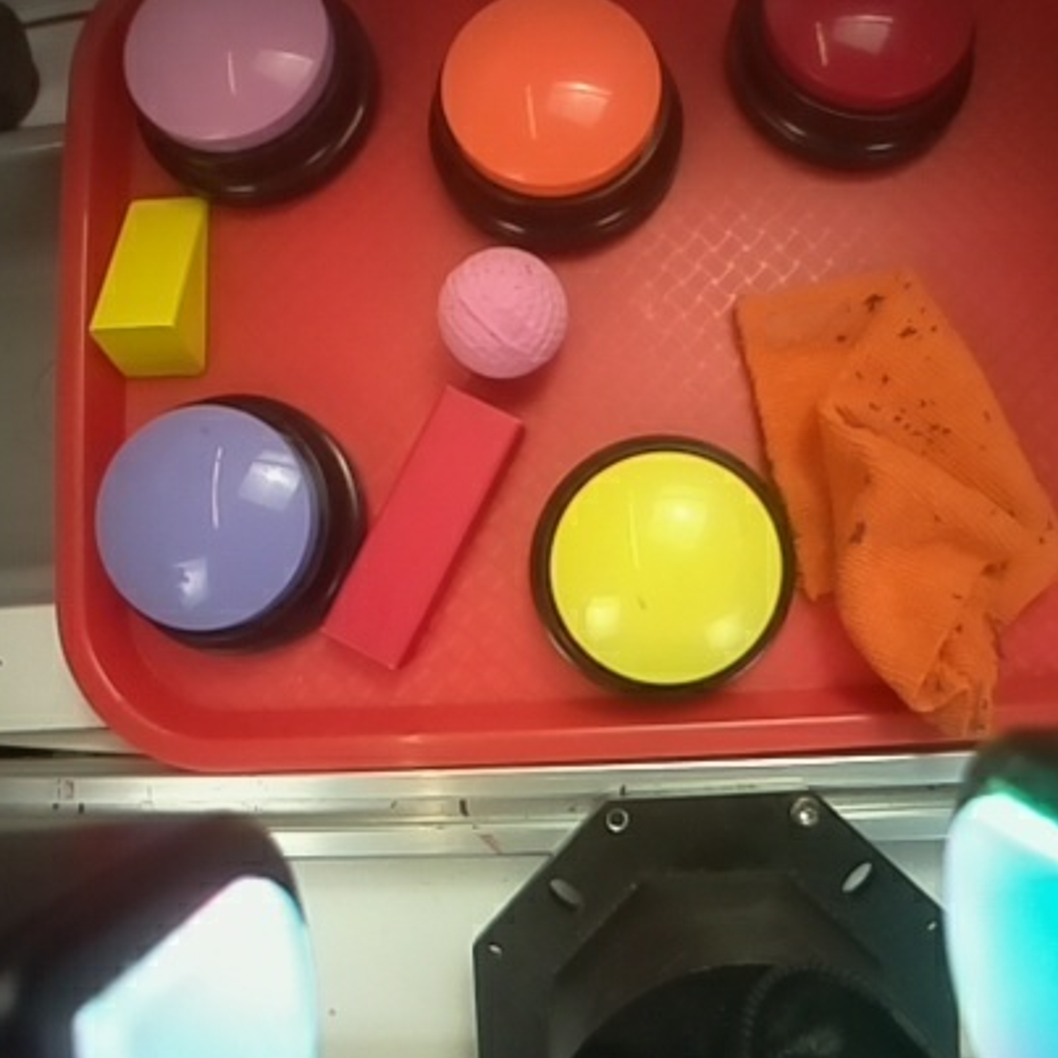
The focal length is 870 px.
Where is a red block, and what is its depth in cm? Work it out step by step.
Pixel: (423, 526)
Edge pixels: (359, 655), (483, 406)
Span in the image = sqrt((483 - 359)^2 + (655 - 406)^2) = 278 px
True span: about 8.9 cm
Distance = focal length * true span / span in the image = 870 * 8.9 / 278 = 27.9 cm
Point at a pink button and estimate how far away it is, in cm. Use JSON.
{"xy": [232, 51], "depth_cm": 26.7}
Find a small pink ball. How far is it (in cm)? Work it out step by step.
Pixel: (502, 316)
Edge pixels: (504, 248), (504, 379)
Span in the image = 379 - 248 = 131 px
True span: about 4.0 cm
Distance = focal length * true span / span in the image = 870 * 4.0 / 131 = 26.6 cm
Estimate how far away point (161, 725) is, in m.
0.269
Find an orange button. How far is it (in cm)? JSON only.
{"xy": [550, 87], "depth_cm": 26.3}
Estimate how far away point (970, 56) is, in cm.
27.7
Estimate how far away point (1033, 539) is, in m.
0.276
